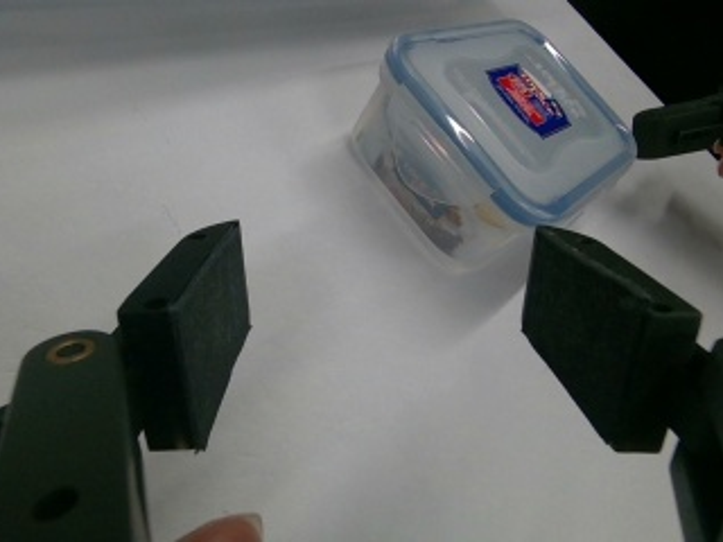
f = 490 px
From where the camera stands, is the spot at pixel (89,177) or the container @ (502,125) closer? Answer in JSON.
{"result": "spot at pixel (89,177)"}
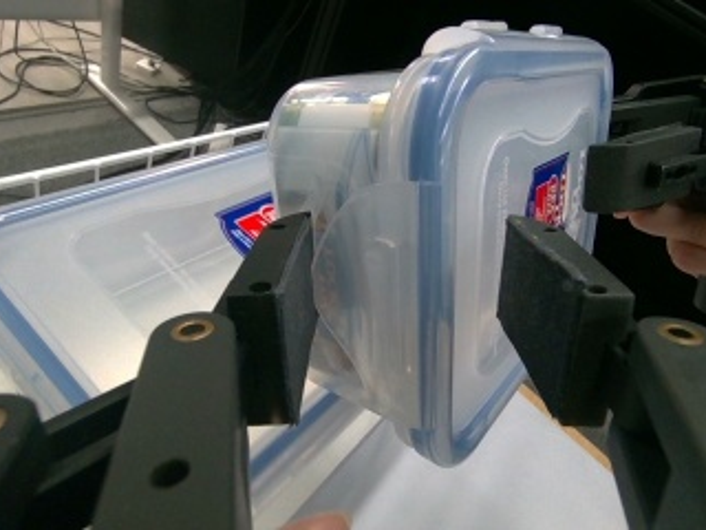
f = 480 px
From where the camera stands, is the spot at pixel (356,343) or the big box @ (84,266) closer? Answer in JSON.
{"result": "spot at pixel (356,343)"}
